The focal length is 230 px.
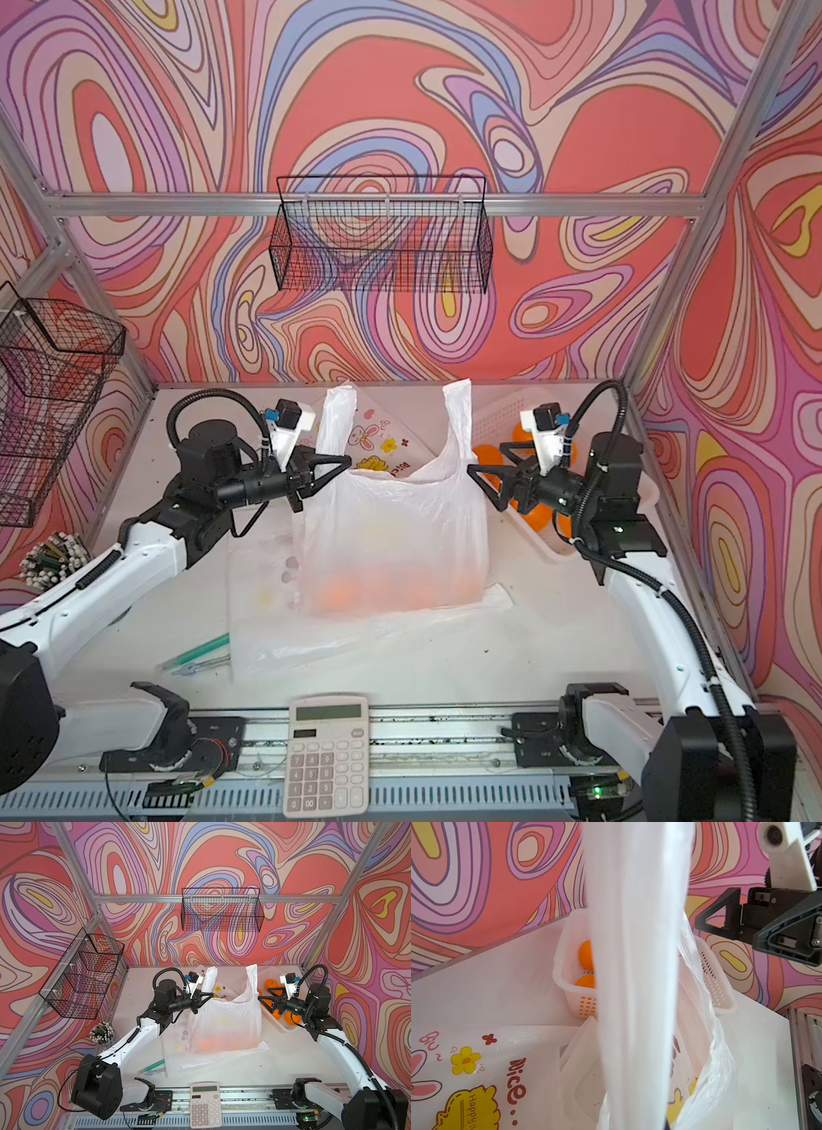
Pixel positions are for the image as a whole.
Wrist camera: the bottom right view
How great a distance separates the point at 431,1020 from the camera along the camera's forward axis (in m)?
0.407

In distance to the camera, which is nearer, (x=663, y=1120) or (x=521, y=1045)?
(x=663, y=1120)

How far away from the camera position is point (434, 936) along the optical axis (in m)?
0.492

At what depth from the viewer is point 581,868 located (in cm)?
74.8

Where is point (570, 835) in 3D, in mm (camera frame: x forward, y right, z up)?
(652, -123, 362)

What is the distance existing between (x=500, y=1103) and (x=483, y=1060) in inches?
2.62

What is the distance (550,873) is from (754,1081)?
68.0cm

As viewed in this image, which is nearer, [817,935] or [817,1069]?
[817,935]

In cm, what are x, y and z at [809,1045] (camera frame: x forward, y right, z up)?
(53.9, 48.7, -16.6)

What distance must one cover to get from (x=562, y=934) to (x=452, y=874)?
22.2cm

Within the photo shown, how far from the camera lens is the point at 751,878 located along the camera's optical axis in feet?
1.863

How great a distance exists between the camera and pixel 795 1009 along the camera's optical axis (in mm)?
643

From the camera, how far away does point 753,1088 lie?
424 mm

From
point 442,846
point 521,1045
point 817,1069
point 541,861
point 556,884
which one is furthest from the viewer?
point 556,884

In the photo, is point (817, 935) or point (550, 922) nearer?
point (817, 935)

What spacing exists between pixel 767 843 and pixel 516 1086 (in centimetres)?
43.0

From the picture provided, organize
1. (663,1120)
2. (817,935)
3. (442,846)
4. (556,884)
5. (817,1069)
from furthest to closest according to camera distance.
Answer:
(556,884), (817,1069), (442,846), (817,935), (663,1120)

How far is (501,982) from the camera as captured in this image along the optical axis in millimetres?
496

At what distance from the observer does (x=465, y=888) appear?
0.498 m

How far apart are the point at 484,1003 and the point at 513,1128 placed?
0.721 feet

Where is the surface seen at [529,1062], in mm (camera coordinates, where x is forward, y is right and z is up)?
(377, -131, -124)

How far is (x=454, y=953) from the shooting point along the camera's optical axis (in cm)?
53.8

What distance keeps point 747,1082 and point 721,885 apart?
1.537 feet
